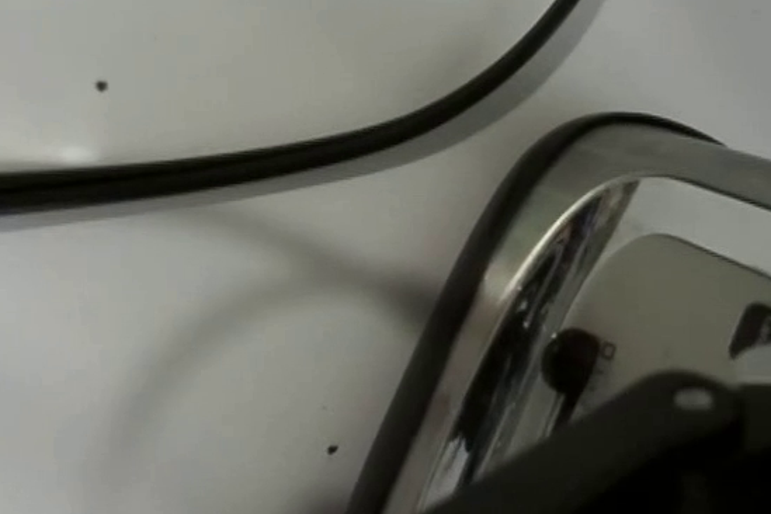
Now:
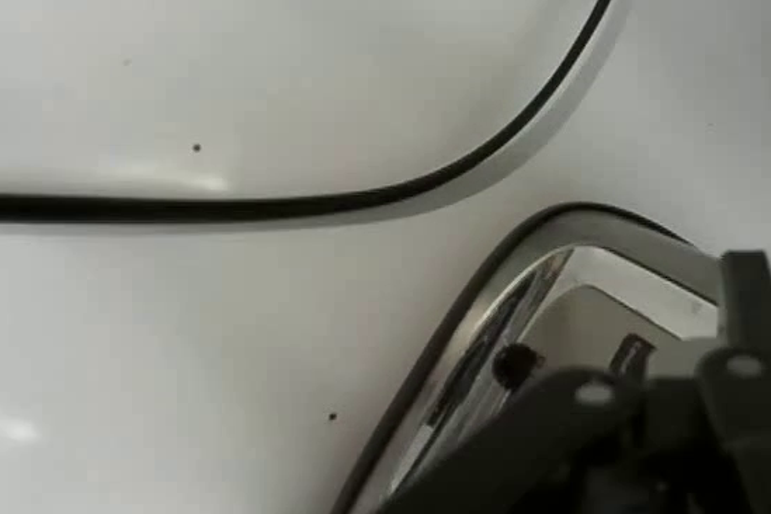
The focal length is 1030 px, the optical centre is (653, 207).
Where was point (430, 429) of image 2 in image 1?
[461, 441]
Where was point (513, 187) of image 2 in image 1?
[522, 104]
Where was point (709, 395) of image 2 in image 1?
on the gripper
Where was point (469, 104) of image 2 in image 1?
out of view
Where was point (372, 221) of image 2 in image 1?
[341, 165]
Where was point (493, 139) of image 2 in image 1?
[495, 39]
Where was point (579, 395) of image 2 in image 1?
on the gripper
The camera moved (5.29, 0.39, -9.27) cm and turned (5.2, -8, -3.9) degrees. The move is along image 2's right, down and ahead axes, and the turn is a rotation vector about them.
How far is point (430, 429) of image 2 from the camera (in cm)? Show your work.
In image 1: (461, 441)
Lens distortion: small
Without the rotation = (461, 441) rotated by (-5.2, 8, 3.9) degrees = (585, 528)
Disparity in x = 585 - 430 = 155 px
Pixels from centre = 585 - 653 = -68 px
Depth = (focal length * move right - pixels from centre * move ahead) / disparity = (1030 * 5.29 - (-68) * (-9.27)) / 155 = (5448.7 - 630.36) / 155 = 4818.34 / 155 = 31.1 cm
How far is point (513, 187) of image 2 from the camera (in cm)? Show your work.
In image 1: (522, 104)
Lens distortion: small
Without the rotation = (522, 104) rotated by (-5.2, 8, 3.9) degrees = (671, 195)
Disparity in x = 671 - 513 = 158 px
Pixels from centre = 671 - 653 = 18 px
Depth = (focal length * move right - pixels from centre * move ahead) / disparity = (1030 * 5.29 - 18 * (-9.27)) / 158 = (5448.7 - (-166.86)) / 158 = 5615.56 / 158 = 35.5 cm
